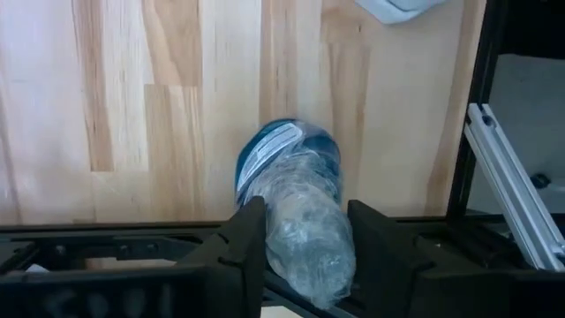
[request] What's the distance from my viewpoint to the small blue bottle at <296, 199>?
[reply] It's about 10 cm away.
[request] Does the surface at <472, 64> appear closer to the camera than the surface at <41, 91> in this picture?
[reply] No
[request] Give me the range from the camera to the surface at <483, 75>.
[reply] The depth is 25 cm.
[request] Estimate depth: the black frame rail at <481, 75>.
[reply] Approximately 25 cm.
